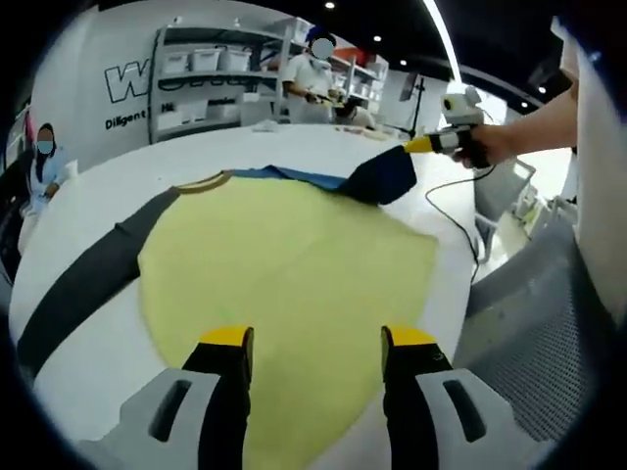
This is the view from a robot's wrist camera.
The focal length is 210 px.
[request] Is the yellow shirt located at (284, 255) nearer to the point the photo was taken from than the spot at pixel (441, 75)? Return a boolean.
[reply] True
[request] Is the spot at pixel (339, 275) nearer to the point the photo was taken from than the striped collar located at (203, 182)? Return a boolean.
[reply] True
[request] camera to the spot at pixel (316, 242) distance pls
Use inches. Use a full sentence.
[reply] The spot at pixel (316, 242) is at a depth of 10.4 in.
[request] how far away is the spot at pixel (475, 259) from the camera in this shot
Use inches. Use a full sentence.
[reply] The distance between the lens and the spot at pixel (475, 259) is 11.3 in.
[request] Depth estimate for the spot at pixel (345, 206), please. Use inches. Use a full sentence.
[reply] In camera coordinates, the spot at pixel (345, 206) has a depth of 14.0 in.
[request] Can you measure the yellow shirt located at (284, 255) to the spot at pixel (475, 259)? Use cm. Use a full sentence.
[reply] The distance from the yellow shirt located at (284, 255) to the spot at pixel (475, 259) is 31.8 cm.
